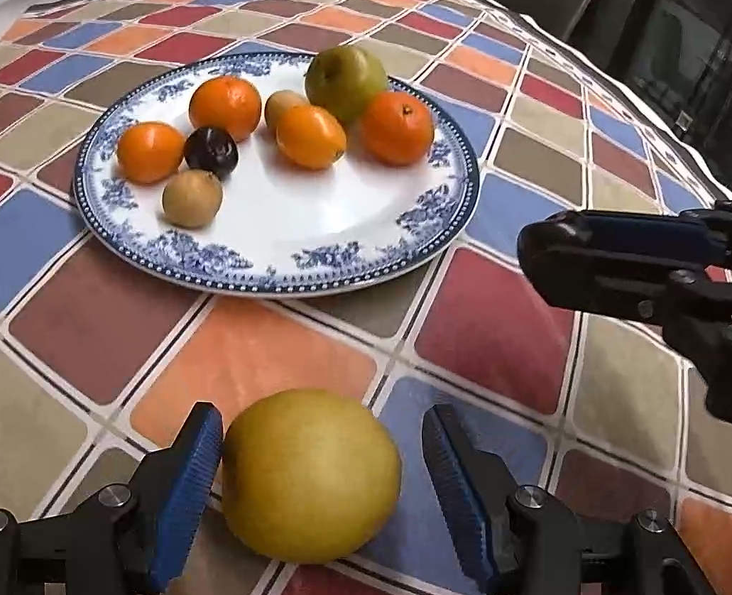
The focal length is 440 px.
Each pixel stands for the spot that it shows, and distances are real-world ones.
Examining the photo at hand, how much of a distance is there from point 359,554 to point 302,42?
0.372 metres

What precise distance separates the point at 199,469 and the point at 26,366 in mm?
99

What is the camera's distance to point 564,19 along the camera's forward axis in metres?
0.568

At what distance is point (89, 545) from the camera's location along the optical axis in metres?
0.057

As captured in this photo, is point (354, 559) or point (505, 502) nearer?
point (505, 502)

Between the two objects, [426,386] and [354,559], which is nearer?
[354,559]

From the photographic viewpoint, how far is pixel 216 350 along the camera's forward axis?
153 mm

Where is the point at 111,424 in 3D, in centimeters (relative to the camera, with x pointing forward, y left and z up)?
(12.7, 8.7, -4.4)

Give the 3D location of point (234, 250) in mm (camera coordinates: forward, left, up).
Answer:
(169, 53, 19)

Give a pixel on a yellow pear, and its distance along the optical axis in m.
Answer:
(310, 478), 0.098 m

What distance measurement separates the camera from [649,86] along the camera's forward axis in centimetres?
112.1

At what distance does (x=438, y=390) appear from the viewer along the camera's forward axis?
0.160 metres

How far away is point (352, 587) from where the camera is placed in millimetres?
113

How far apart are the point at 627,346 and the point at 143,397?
0.717 ft

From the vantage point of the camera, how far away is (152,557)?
0.201ft

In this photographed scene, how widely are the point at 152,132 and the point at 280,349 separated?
0.398ft

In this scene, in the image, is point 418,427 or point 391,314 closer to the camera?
point 418,427

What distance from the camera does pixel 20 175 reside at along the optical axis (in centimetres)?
18.9
